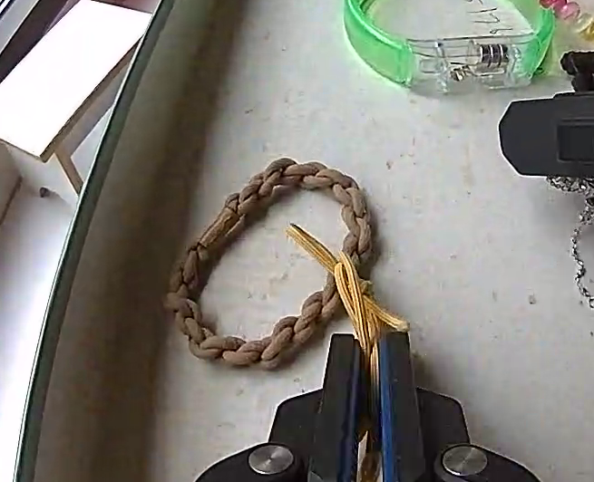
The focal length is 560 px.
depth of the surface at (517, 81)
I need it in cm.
In camera coordinates, the surface at (517, 81) has a depth of 17.0 centimetres.
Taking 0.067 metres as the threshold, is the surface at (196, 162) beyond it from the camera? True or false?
true
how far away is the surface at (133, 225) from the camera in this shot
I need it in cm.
The range from the camera to the surface at (133, 225) is 14.3 centimetres.
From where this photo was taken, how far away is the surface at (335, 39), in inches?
The camera sees the surface at (335, 39) at a depth of 7.4 inches.
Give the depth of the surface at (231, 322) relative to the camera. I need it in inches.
Measured from the camera, the surface at (231, 322) is 5.6 inches away.
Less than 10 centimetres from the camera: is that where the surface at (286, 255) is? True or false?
false
